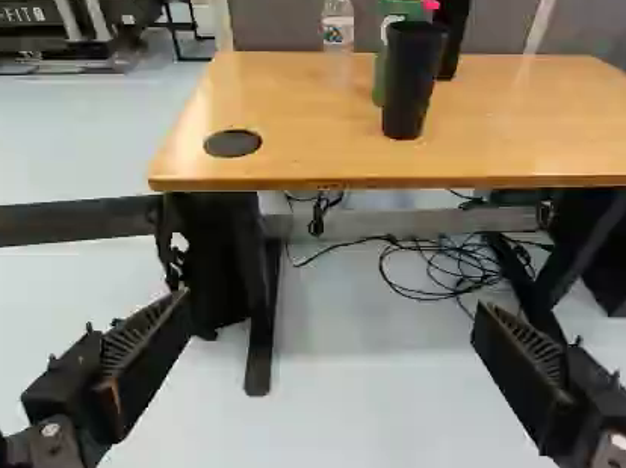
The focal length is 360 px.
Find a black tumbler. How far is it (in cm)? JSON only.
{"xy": [416, 43], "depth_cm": 51.2}
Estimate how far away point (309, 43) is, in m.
0.995
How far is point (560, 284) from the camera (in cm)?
104.3
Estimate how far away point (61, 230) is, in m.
1.480
